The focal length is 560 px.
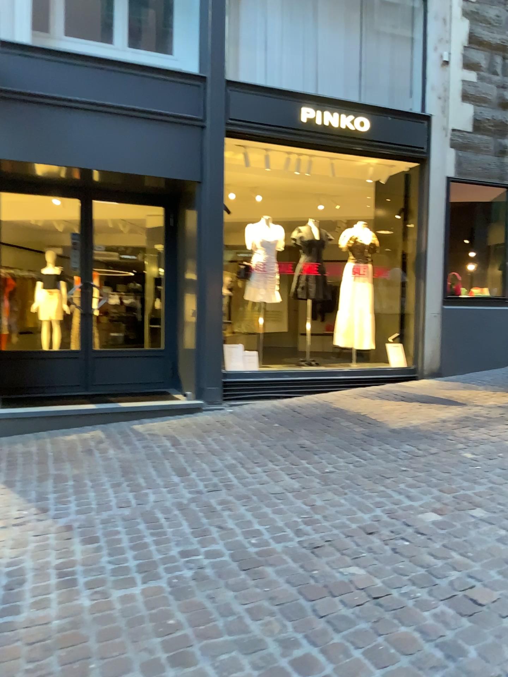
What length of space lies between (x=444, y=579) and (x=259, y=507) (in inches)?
43.2

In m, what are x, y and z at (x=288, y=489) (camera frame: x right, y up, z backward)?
(0.21, -0.92, -3.26)

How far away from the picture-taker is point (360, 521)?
2.75 m

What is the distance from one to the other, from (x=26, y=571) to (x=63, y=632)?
53 cm

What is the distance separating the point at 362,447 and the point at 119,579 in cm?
222

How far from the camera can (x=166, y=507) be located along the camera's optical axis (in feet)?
9.99

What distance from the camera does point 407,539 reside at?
251 cm

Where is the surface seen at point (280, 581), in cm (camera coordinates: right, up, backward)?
(11, -98, -219)

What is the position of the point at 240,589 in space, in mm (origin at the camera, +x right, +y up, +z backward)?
(-46, -986, -2148)

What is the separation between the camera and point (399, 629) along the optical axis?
1.85 metres

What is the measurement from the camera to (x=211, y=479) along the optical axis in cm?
352

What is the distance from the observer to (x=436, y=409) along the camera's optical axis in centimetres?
495

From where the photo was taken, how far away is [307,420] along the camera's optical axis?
4.97m

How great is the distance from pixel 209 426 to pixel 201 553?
2478mm

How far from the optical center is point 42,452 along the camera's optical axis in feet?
13.9

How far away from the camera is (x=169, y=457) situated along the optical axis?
402 centimetres
